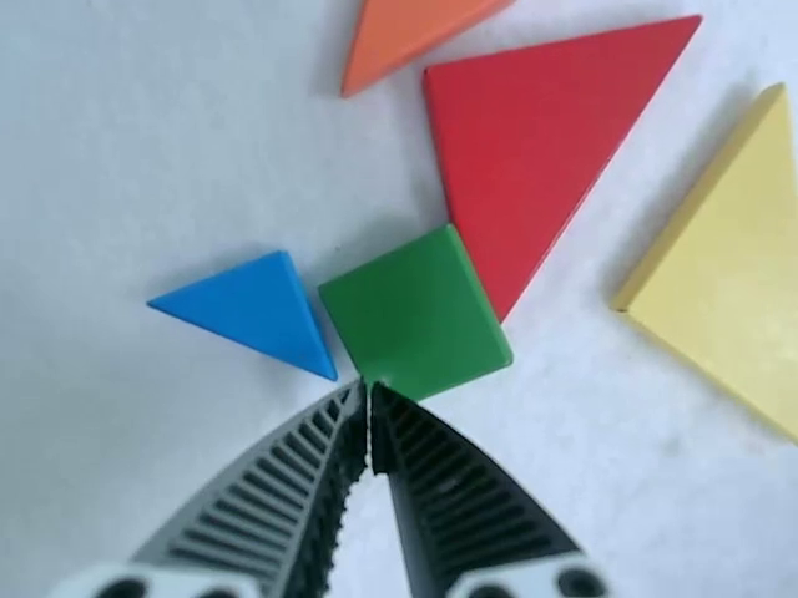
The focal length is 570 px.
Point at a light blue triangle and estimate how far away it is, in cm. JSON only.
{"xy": [249, 312], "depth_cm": 12.8}
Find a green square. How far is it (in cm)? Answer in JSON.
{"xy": [418, 312], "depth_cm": 12.6}
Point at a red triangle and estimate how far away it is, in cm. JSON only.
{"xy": [536, 137], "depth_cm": 12.8}
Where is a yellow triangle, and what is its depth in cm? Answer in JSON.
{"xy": [730, 293], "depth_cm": 13.3}
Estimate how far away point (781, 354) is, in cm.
13.7
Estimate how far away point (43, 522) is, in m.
0.140
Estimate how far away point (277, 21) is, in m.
0.127
